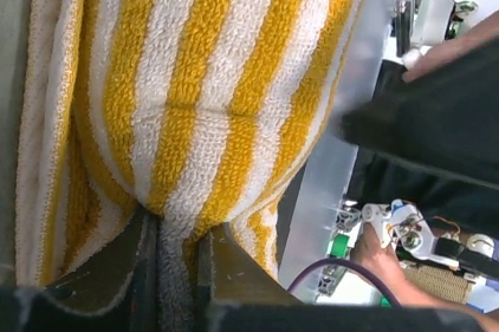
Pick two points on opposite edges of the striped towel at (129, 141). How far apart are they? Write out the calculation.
Actual size ≈ 8.2 cm
Edge pixels: (20, 134), (307, 154)
Size in the image = √((307 - 20)² + (154 - 134)²) = 288 px
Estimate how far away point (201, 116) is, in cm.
11.7
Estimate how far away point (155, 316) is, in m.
0.12
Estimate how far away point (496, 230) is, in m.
1.06
